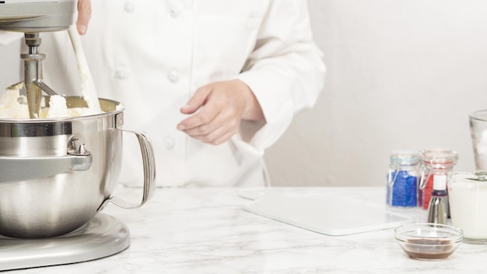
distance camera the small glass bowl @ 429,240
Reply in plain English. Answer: 4.8 feet, roughly.
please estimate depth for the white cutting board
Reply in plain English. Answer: The white cutting board sits about 5.5 feet away.
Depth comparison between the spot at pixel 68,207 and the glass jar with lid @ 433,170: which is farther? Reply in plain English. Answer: The more distant is the glass jar with lid @ 433,170.
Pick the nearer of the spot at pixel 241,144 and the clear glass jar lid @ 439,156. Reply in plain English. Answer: Closer: the clear glass jar lid @ 439,156
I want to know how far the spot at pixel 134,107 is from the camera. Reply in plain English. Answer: Depth: 6.5 feet.
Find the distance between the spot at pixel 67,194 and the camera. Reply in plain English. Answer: Roughly 4.7 feet.
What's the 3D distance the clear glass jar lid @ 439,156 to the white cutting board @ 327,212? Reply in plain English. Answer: Approximately 0.6 feet.
